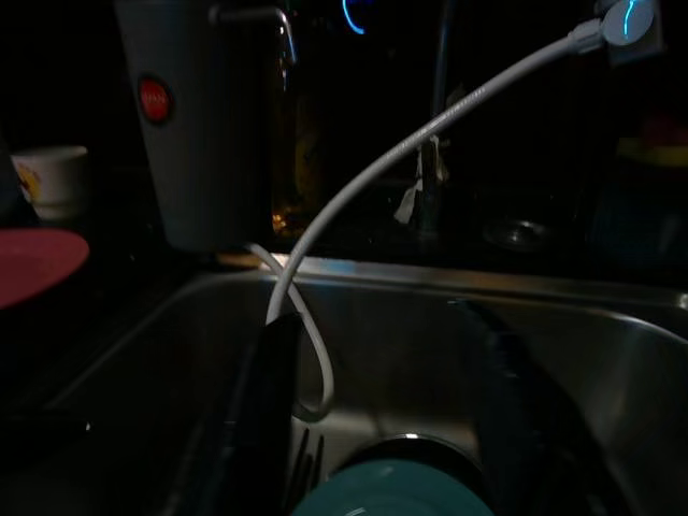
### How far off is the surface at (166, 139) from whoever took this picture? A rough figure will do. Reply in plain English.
Looking through the camera, the surface at (166, 139) is about 17 inches away.

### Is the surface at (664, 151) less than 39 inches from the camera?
yes

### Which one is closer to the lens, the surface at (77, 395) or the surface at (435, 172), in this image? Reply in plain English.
From the camera's viewpoint, the closer of the surface at (77, 395) and the surface at (435, 172) is the surface at (77, 395).

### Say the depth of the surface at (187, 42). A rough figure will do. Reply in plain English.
The camera's distance to the surface at (187, 42) comes out to 15 inches.

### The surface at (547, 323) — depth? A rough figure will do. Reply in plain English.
The surface at (547, 323) lies at roughly 17 inches from the camera.

